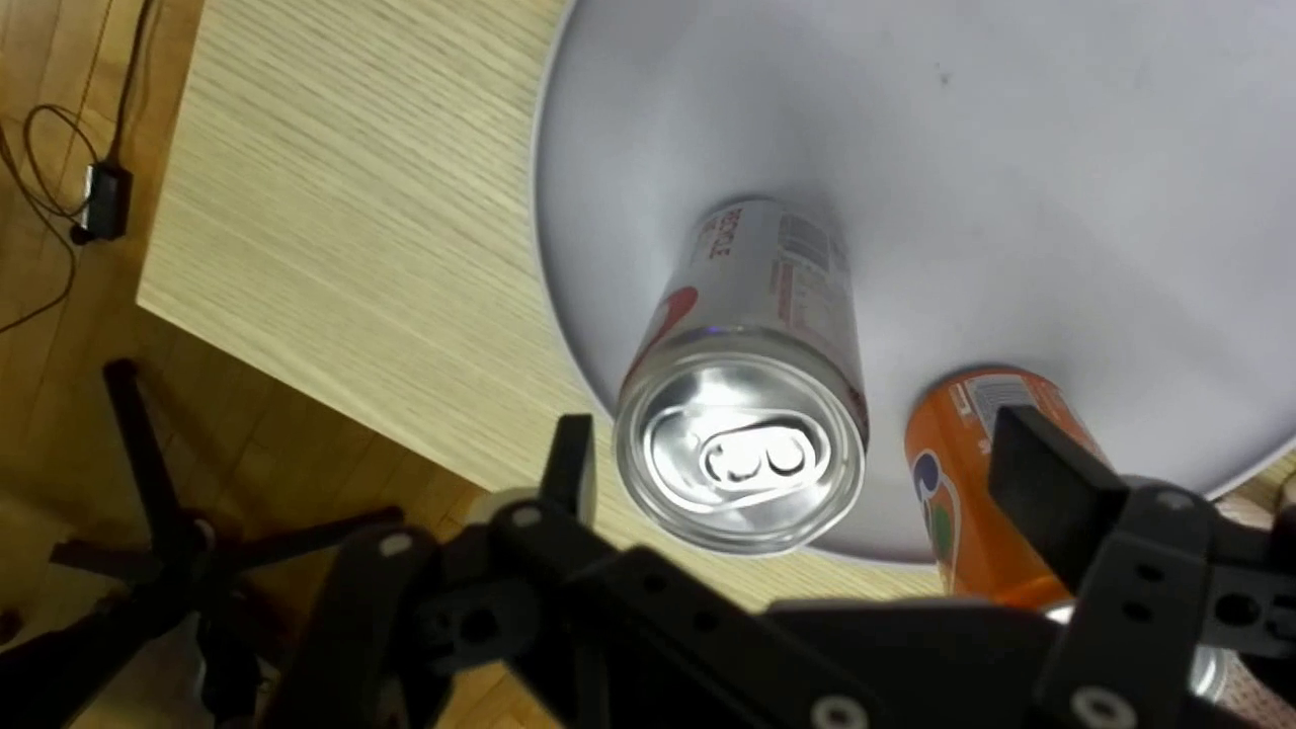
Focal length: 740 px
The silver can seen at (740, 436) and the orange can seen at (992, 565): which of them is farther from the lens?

The orange can.

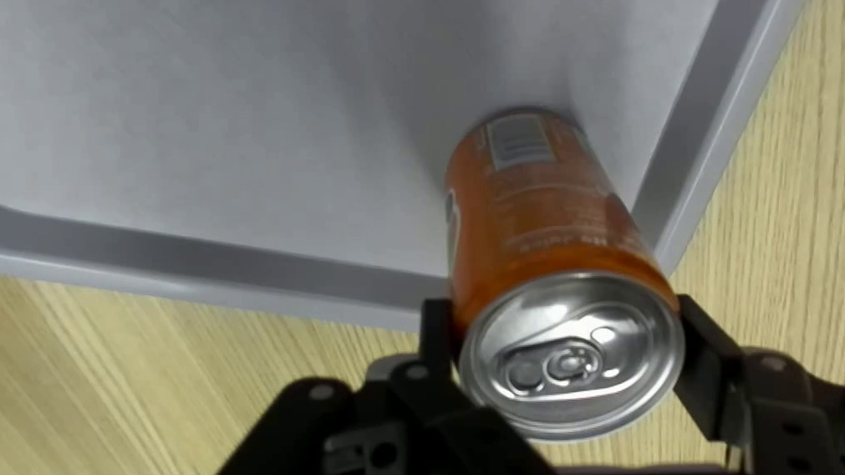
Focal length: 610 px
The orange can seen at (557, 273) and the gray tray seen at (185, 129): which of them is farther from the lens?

The gray tray.

